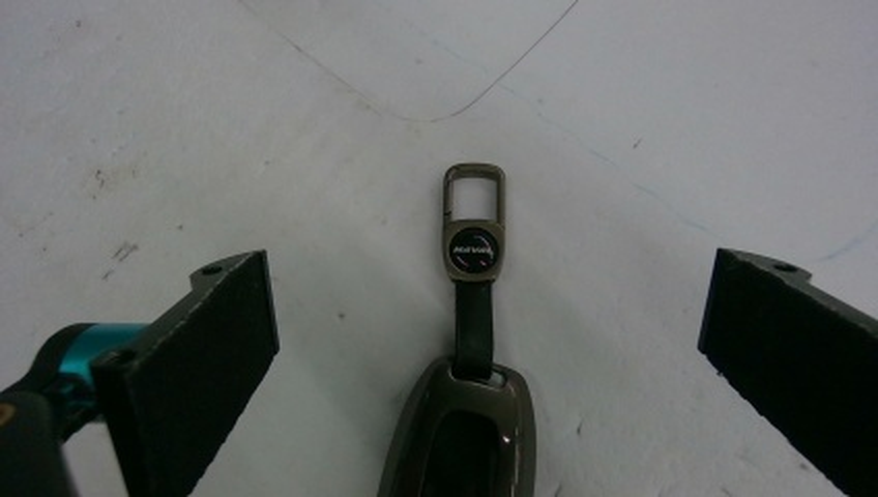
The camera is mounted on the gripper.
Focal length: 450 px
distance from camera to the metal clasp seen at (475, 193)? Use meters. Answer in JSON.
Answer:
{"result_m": 0.156}
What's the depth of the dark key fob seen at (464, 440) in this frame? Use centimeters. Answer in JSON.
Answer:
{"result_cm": 12.0}
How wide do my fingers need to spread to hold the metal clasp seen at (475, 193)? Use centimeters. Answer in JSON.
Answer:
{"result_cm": 2.0}
